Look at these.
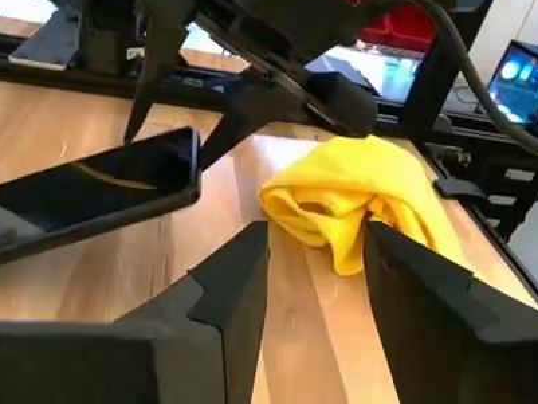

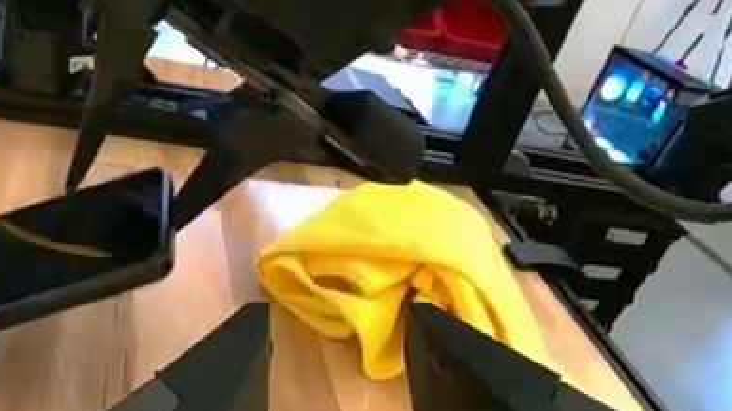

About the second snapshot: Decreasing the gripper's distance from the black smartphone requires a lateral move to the left.
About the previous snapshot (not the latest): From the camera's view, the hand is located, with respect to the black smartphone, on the right.
